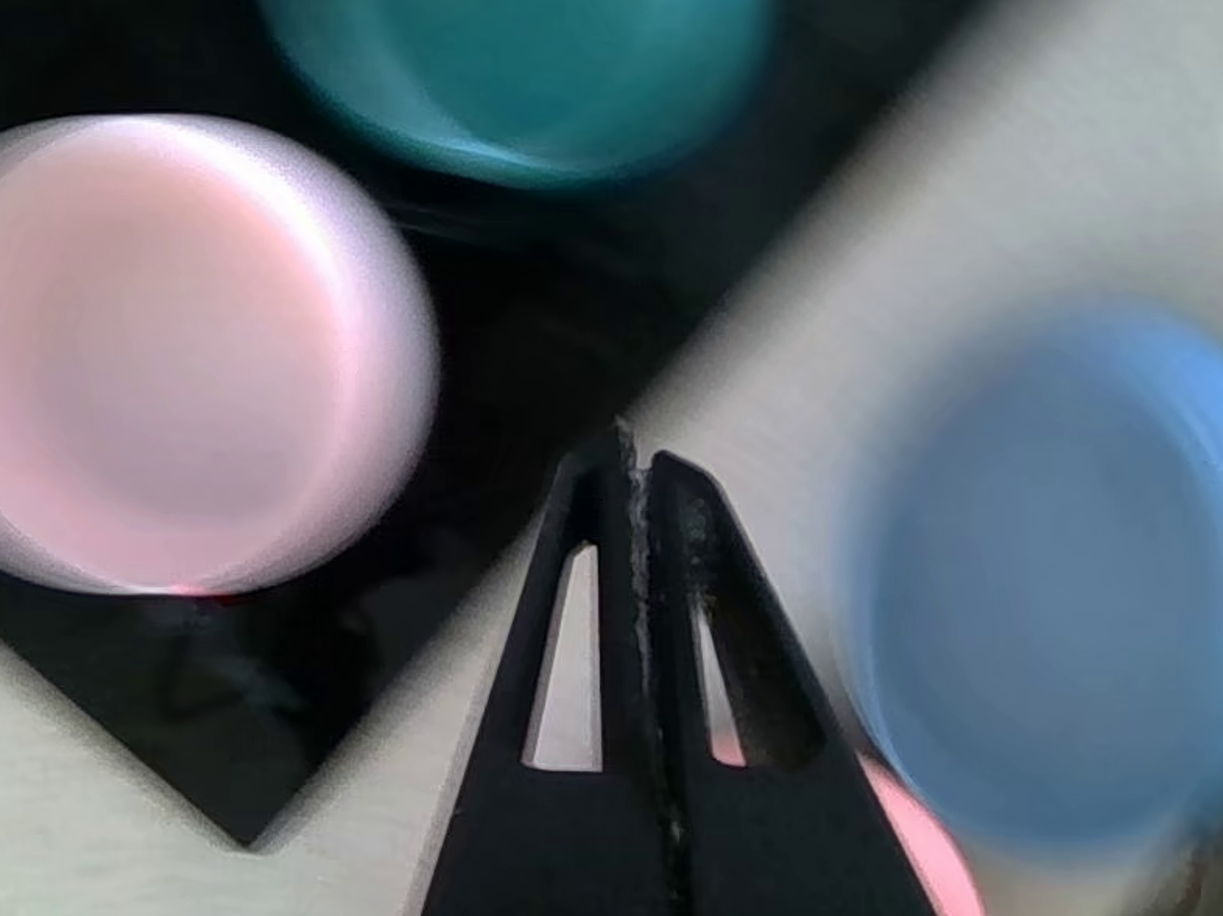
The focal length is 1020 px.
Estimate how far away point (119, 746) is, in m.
0.315
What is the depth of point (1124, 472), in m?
0.392
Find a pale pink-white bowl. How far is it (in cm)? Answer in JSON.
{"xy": [142, 349], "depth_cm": 30.3}
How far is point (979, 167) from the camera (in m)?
0.373
